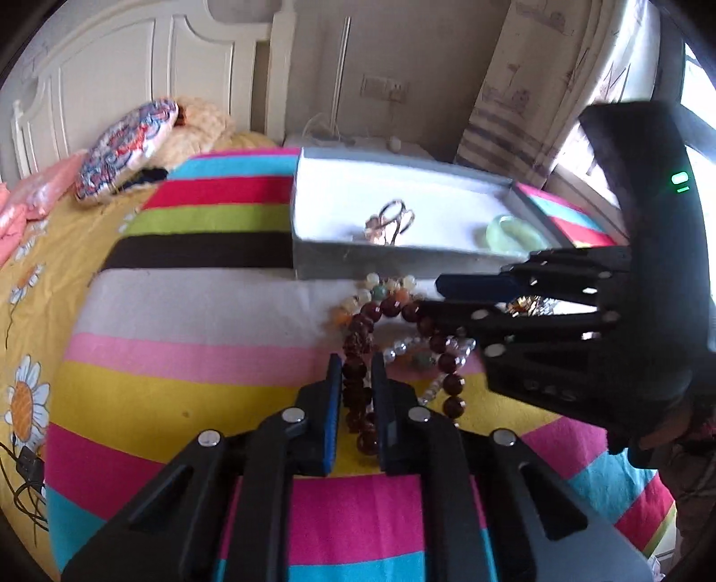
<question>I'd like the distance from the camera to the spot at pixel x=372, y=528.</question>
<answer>0.088 m</answer>
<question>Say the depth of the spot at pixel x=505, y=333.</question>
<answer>0.096 m</answer>
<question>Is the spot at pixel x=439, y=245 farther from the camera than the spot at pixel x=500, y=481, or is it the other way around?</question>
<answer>The spot at pixel x=439, y=245</answer>
